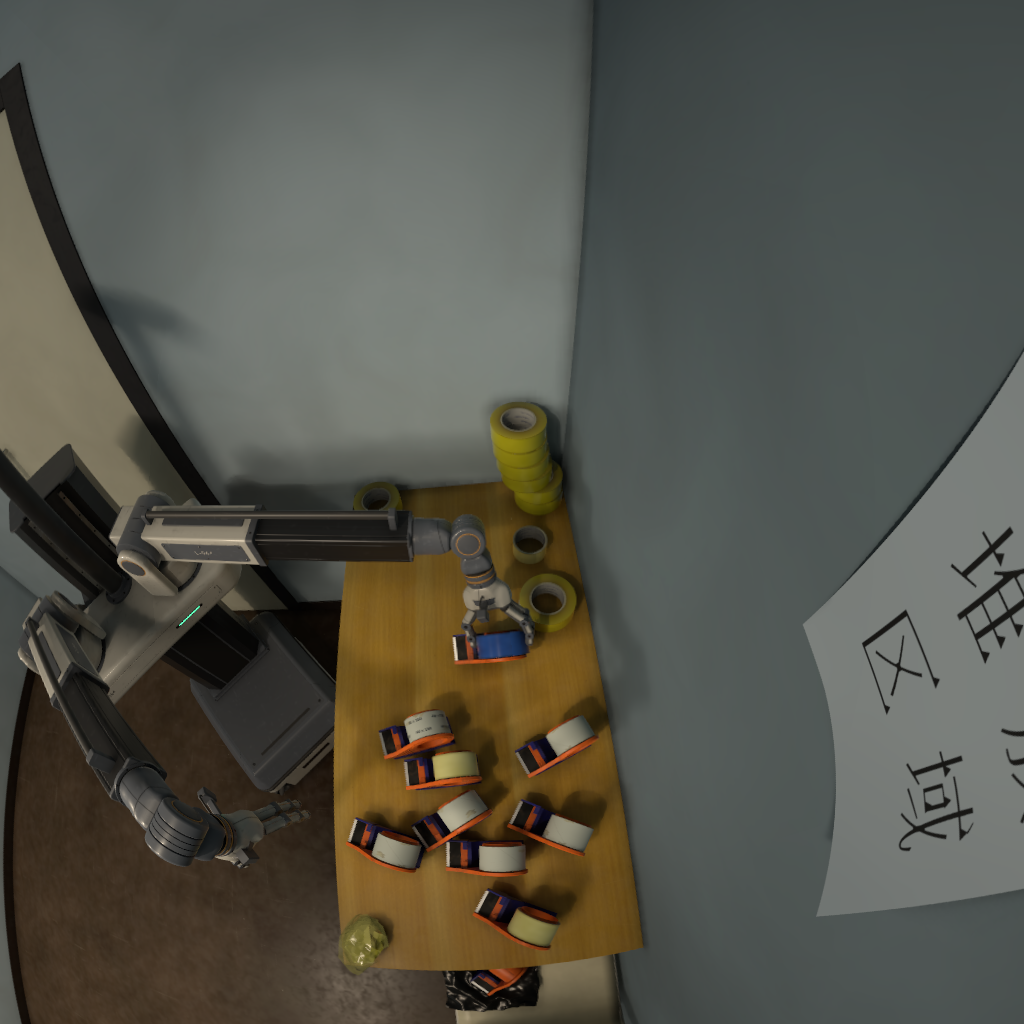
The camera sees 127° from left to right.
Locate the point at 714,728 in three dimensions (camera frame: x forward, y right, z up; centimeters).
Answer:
(42.3, 21.6, -23.1)

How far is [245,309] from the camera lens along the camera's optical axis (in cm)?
78.7

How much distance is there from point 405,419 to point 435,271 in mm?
394

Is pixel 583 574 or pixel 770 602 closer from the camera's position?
pixel 770 602

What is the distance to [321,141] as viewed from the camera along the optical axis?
1.826 ft

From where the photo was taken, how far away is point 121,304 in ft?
2.257

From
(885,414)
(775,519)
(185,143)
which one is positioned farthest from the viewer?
(185,143)

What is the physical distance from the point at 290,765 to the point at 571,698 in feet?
3.382

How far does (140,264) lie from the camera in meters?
0.636

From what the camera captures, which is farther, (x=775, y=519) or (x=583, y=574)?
(x=583, y=574)

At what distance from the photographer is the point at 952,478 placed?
0.144 metres

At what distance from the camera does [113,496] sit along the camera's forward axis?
114.1 centimetres

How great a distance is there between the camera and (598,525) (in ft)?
2.993

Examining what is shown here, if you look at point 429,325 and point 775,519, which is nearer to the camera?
point 775,519

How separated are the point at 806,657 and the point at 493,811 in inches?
29.76

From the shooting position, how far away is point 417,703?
3.056 feet

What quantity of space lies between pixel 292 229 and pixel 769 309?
807mm

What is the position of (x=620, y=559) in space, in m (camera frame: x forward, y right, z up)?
(0.770, 0.185, -0.081)

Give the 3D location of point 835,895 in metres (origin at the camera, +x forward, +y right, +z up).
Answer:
(0.155, 0.189, -0.224)

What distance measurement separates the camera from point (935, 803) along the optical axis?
0.131m

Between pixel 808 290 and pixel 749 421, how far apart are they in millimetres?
126

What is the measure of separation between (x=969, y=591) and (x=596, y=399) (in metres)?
0.739

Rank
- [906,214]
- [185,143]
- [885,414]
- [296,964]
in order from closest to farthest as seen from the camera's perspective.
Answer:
[906,214], [885,414], [185,143], [296,964]
